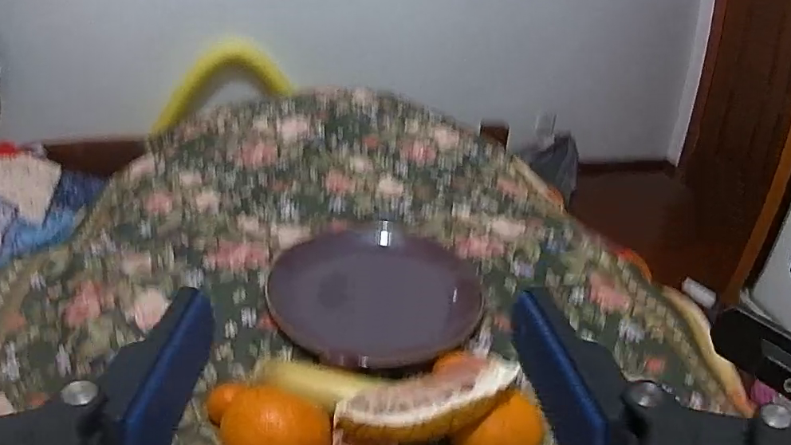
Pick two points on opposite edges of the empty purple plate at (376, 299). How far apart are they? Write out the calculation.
Actual span ≈ 19.2 cm
Edge pixels: (267, 298), (483, 298)
Span in the image = 483 - 267 = 216 px
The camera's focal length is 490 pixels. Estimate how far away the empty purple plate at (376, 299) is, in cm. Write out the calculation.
Depth = focal length × actual span / span in the image = 490 × 19.2 / 216 = 43.6 cm
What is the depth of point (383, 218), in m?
0.611
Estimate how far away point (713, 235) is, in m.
1.784
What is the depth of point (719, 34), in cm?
181.0
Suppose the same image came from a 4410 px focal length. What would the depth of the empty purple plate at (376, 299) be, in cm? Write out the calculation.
Depth = focal length × actual span / span in the image = 4410 × 19.2 / 216 = 392.0 cm
